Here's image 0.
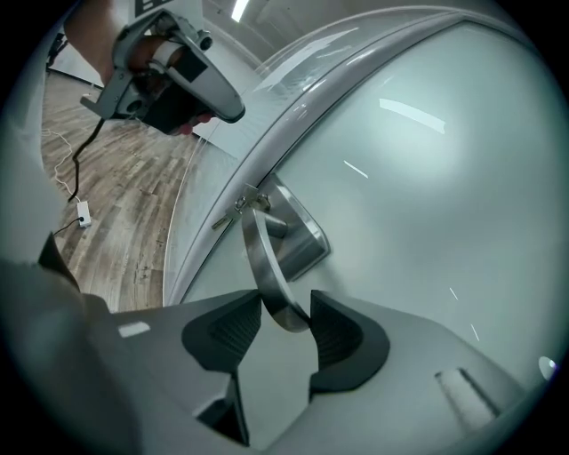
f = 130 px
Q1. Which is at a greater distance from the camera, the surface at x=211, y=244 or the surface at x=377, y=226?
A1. The surface at x=211, y=244 is deeper.

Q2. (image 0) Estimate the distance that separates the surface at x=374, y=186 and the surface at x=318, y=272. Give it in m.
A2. 0.115 m

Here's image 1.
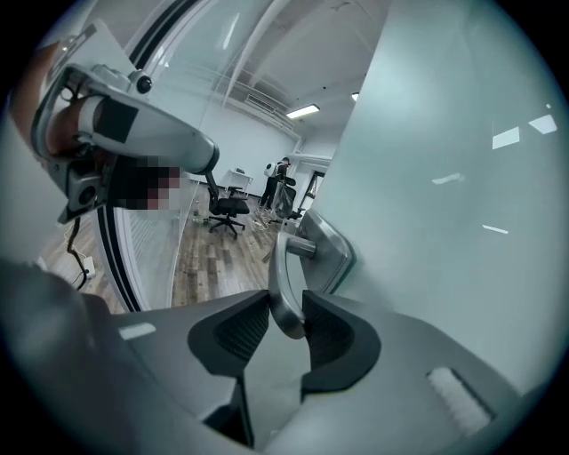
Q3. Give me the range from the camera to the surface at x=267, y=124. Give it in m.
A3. Close to 3.454 m.

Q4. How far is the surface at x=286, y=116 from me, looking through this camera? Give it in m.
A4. Around 3.298 m.

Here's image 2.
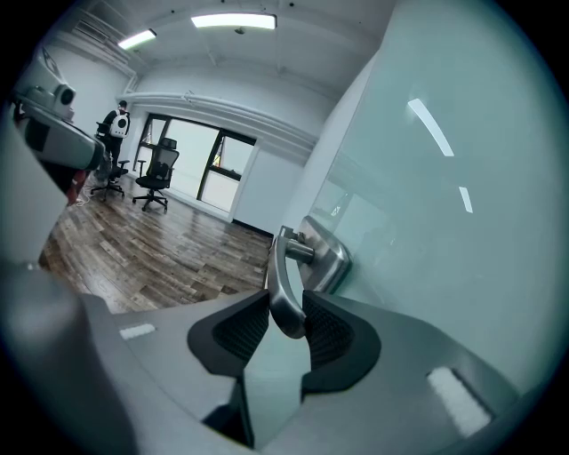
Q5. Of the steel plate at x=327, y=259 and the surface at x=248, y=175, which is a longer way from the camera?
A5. the surface at x=248, y=175

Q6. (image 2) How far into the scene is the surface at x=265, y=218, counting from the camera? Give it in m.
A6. Depth: 2.442 m.

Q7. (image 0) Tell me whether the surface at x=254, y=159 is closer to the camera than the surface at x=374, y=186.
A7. No

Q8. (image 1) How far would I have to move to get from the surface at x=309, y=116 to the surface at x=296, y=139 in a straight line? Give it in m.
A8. I'd say 0.864 m.

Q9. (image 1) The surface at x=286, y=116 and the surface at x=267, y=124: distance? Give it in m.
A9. I'd say 0.619 m.

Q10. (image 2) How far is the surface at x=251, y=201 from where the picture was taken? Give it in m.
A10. That's 2.369 m.

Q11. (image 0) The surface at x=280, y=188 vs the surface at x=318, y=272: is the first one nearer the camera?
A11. No

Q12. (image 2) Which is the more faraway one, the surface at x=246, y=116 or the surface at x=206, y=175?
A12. The surface at x=206, y=175 is farther.

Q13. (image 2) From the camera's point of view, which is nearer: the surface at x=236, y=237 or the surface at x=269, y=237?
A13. The surface at x=236, y=237 is closest.

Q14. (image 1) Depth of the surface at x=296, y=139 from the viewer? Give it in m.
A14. Close to 3.925 m.

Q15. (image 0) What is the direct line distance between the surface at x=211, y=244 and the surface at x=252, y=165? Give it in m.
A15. About 0.204 m, straight-line.

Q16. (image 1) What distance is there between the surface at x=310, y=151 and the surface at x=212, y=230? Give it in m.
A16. Close to 3.565 m.

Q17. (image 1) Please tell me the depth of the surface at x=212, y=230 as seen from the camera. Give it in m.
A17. 1.969 m, roughly.

